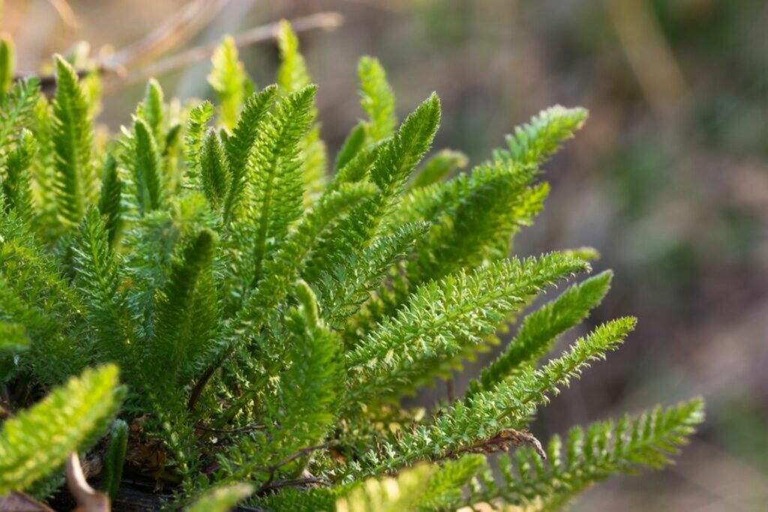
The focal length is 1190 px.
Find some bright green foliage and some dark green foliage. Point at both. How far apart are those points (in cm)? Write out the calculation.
Bright green foliage: at (445, 322), depth ≈ 23.1 cm
Dark green foliage: at (145, 166), depth ≈ 24.7 cm
Gap across the image ≈ 6.9 cm
Depth gap = 24.7 − 23.1 = 1.6 cm
Total distance = √(gap across the image² + depth gap²) = √(6.9² + 1.6²) = 7.1 cm
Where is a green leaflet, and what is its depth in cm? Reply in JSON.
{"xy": [502, 403], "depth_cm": 22.9}
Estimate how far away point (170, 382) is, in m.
0.231
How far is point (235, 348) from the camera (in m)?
0.236
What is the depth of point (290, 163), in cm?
23.8
